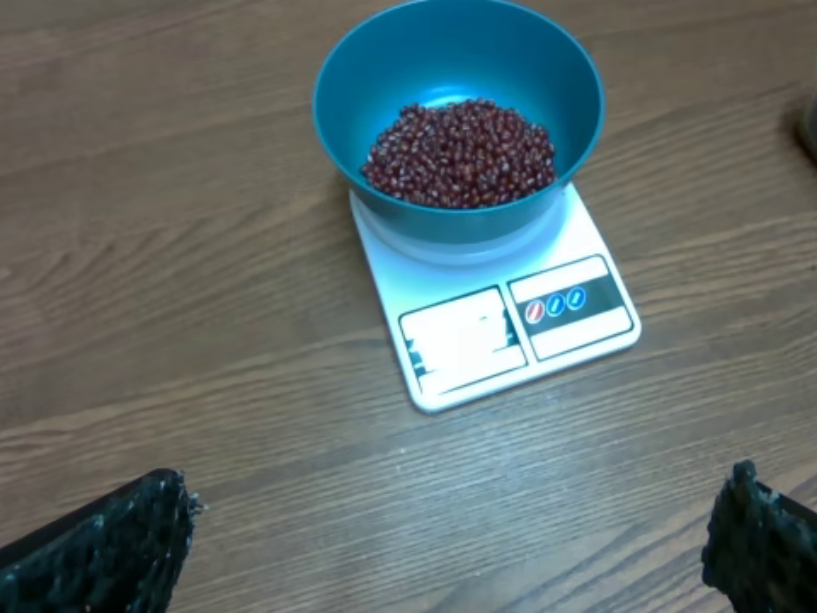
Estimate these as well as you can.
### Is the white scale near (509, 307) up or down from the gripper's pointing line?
down

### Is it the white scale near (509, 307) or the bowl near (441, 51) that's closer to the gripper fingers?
the white scale

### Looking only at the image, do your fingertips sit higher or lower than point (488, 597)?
higher

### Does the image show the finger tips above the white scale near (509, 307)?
no

